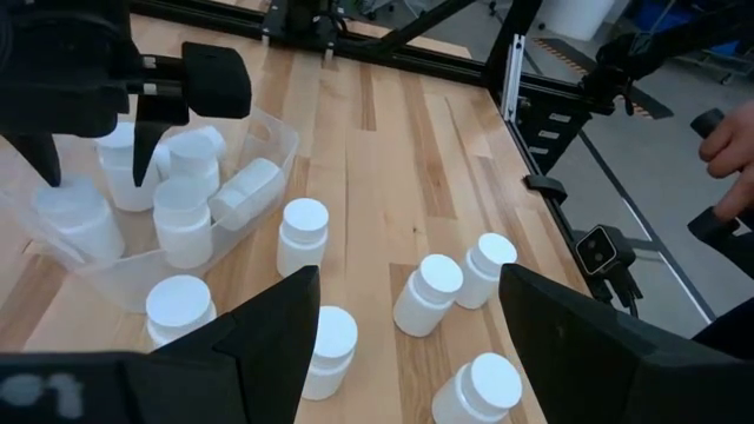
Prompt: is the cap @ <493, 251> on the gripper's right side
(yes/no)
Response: Yes.

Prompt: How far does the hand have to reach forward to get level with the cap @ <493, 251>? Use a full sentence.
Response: Along the gripper's pointing direction, the cap @ <493, 251> lies ahead of the fingertips by 20.0 centimeters.

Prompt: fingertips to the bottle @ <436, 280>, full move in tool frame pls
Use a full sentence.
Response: Move the gripper 3.2 centimeters to the right, 8.9 centimeters down and 15.9 centimeters forward.

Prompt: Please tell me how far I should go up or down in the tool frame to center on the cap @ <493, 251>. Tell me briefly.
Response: The gripper should go 8.5 centimeters down.

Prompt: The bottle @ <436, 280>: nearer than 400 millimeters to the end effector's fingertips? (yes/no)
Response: Yes.

